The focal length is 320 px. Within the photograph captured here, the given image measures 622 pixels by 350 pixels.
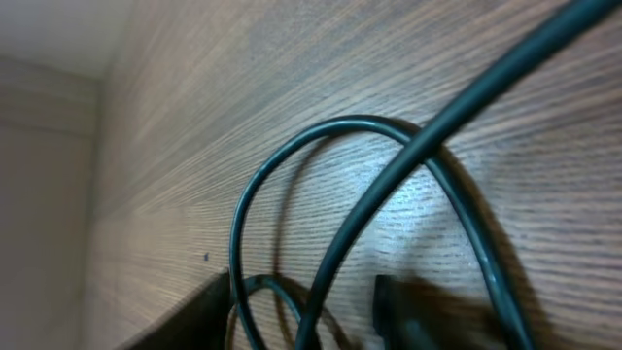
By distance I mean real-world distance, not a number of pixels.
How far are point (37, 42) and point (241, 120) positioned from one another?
1.692ft

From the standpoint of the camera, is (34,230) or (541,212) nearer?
(541,212)

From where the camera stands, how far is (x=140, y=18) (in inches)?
15.22

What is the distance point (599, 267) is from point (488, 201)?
0.079ft

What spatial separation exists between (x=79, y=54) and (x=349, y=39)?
1.899 feet

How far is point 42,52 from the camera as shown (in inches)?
19.91

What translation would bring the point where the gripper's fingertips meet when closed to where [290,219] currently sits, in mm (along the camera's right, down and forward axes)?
(-7, -15, 42)

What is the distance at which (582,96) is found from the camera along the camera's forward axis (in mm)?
67

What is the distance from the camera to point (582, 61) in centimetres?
6.8

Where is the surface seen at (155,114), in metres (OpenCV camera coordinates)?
(-0.148, -0.058, 0.303)

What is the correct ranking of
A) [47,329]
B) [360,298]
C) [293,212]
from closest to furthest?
1. [360,298]
2. [293,212]
3. [47,329]

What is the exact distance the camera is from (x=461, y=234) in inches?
3.29

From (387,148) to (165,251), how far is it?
0.211 m

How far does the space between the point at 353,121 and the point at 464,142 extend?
0.037 meters

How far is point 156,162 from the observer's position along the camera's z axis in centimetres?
28.4

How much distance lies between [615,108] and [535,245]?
1.27 inches

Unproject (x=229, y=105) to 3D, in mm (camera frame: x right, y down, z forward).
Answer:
(-47, -41, 188)

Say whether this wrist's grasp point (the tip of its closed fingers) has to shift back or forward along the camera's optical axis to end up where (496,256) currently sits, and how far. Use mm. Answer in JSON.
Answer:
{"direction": "back", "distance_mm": 20}

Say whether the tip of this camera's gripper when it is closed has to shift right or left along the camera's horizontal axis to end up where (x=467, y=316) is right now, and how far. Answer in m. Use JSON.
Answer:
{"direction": "right", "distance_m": 0.041}

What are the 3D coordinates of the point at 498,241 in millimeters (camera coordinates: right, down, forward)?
(47, 17, 77)

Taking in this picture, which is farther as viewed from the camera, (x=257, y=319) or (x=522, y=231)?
(x=257, y=319)

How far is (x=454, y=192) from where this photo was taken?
0.082m

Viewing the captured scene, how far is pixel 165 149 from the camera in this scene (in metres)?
0.269

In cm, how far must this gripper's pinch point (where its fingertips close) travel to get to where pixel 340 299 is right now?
2.3

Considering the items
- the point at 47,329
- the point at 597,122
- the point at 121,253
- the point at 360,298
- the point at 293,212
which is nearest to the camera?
the point at 597,122

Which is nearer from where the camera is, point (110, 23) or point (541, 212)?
point (541, 212)

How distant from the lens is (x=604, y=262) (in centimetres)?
6.3
